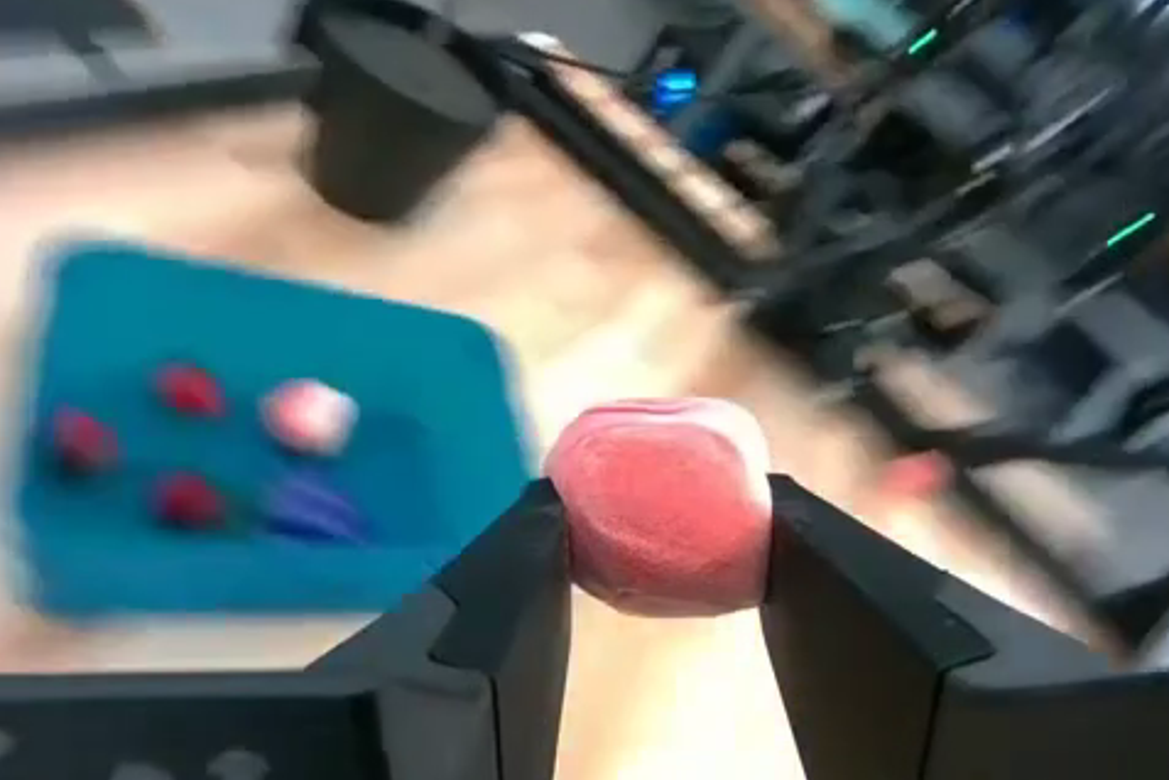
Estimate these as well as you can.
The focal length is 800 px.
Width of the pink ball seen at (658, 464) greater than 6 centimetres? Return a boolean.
false

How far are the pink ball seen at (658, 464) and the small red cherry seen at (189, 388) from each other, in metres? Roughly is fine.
about 0.30 metres

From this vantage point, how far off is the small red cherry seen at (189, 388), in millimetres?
about 333 millimetres

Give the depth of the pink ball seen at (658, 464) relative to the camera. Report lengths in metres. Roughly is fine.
about 0.10 metres

